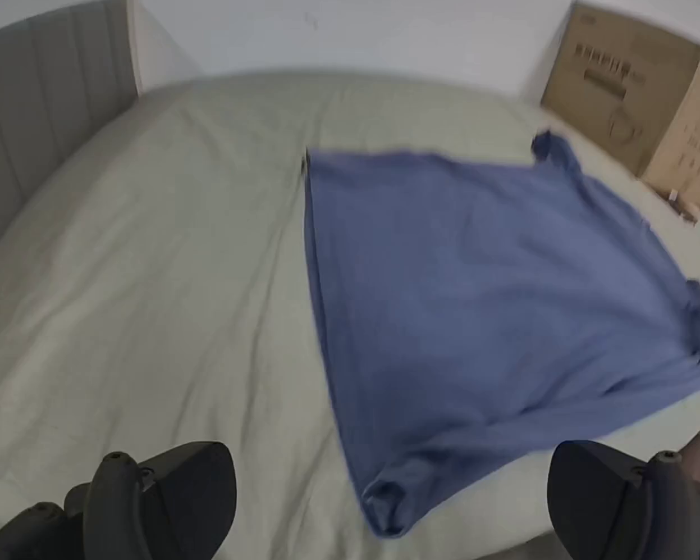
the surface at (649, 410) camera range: 19.6 cm
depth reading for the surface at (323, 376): 22.1 cm
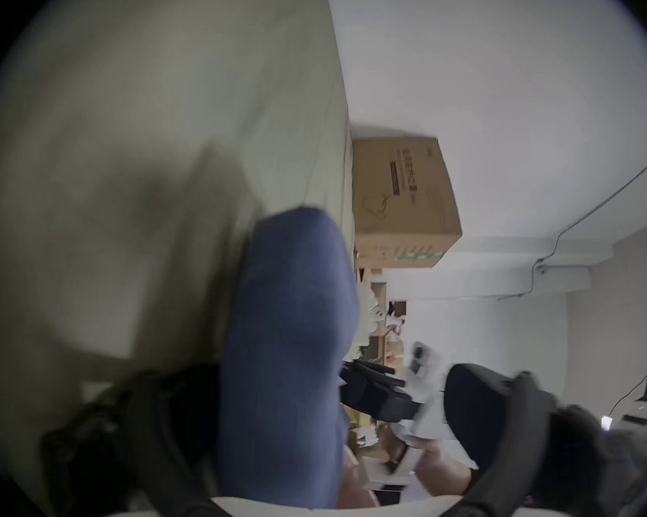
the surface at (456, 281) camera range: 277.7 cm
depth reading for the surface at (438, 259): 112.5 cm
